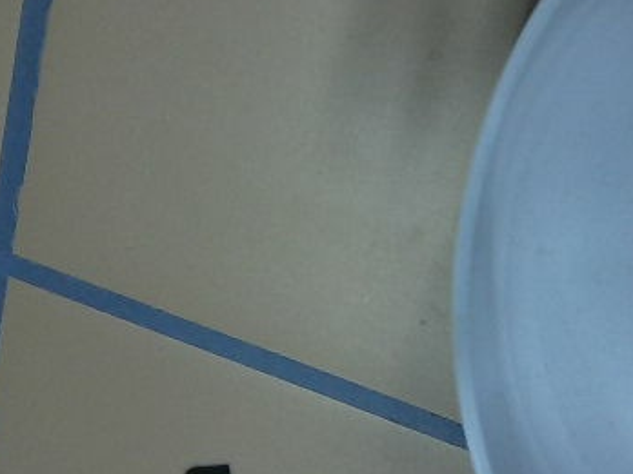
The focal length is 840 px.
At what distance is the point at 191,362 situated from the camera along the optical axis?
32.2 cm

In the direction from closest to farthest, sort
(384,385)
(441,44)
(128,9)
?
(441,44), (128,9), (384,385)

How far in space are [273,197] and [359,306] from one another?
0.157 ft

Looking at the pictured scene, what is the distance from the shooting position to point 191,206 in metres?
0.29

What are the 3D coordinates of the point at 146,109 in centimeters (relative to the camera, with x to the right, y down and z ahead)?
(-5.6, -4.2, 28.5)

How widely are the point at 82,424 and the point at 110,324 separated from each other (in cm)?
4.9

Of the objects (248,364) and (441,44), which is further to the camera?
(248,364)

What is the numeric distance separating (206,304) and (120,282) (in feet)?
0.10

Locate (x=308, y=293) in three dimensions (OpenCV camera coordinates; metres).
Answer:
(-0.003, 0.019, 0.297)

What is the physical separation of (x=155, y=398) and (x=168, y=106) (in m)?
0.12

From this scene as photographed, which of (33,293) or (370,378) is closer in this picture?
(370,378)

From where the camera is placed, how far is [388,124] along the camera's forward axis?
0.27 m

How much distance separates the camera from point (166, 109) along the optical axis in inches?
11.15

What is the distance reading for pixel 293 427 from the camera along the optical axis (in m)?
0.32

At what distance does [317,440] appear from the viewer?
0.32m

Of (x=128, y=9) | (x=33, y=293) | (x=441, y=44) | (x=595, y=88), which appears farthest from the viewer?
(x=33, y=293)

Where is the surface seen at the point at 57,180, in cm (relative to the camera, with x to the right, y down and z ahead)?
(-8.9, -2.0, 30.5)

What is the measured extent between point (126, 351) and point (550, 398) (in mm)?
168

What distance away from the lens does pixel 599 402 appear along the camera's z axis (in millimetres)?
227

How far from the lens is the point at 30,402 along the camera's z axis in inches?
13.74

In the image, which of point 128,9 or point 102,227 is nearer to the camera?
point 128,9

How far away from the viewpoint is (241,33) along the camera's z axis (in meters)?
0.27
